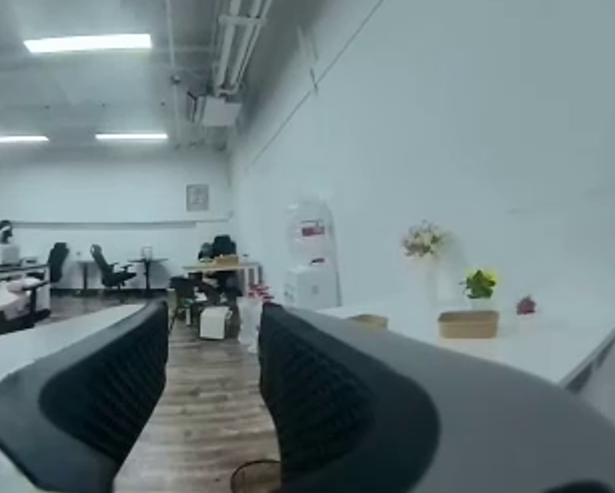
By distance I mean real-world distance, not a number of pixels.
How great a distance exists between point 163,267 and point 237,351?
130.20 inches

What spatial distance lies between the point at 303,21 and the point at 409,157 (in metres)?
1.615

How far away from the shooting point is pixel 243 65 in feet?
8.487

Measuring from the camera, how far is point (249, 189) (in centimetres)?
443.2

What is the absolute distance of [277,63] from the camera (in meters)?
2.735

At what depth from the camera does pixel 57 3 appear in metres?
1.748

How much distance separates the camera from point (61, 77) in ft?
9.366

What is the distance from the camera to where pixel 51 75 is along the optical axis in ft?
9.023

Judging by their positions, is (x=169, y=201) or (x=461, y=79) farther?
(x=169, y=201)

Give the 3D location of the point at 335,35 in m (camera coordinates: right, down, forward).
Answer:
(0.256, -1.329, 1.697)

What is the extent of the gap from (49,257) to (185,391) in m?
4.748

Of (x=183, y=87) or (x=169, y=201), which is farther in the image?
(x=169, y=201)

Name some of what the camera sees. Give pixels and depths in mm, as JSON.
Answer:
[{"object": "container", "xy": [469, 323], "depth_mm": 838}]

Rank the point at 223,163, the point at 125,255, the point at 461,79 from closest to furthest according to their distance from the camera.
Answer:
the point at 461,79
the point at 125,255
the point at 223,163

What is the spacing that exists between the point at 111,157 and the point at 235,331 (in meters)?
4.205

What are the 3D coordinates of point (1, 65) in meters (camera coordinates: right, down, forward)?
(-3.930, -2.176, 2.141)

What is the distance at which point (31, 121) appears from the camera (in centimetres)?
361.3

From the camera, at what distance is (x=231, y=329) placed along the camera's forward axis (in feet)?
11.628
